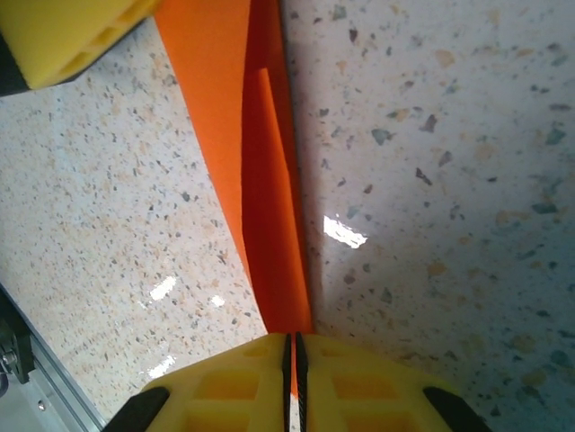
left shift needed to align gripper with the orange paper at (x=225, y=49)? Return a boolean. True
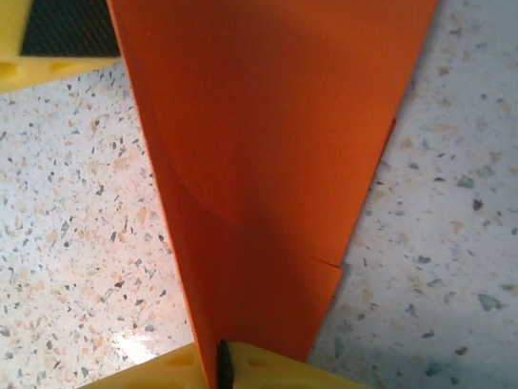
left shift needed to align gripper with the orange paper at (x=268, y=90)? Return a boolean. False
